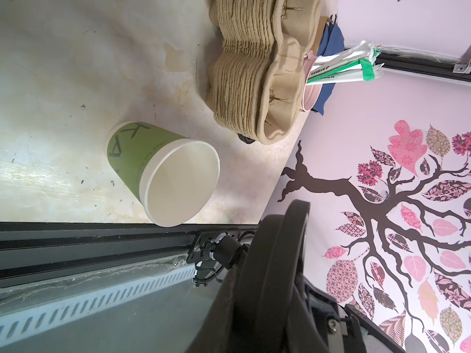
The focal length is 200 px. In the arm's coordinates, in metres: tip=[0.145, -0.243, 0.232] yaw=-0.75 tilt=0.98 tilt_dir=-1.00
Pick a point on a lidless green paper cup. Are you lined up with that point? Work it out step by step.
Lidless green paper cup: pixel (152, 169)
Spot straight below the gripper: (62, 137)
Gap right in the picture ≈ 0.023 m
Gap up in the picture ≈ -0.004 m
Picture right, in the arm's axes = (cos(yaw), sin(yaw)) = (cos(-0.75), sin(-0.75)) = (0.732, -0.682)
Picture up, in the arm's axes = (-sin(yaw), cos(yaw)) = (0.682, 0.732)
Move = gap right × picture right + gap up × picture up = 0.023 × (0.732, -0.682) + (-0.004) × (0.682, 0.732) = (0.014, -0.019) m
Goal = tip + move = (0.145, -0.243) + (0.014, -0.019) = (0.159, -0.262) m
Length of the move = √(0.014² + (-0.019)²) = 0.024 m
Lined up (within 0.02 m)? 0.024 ≥ 0.02, so no
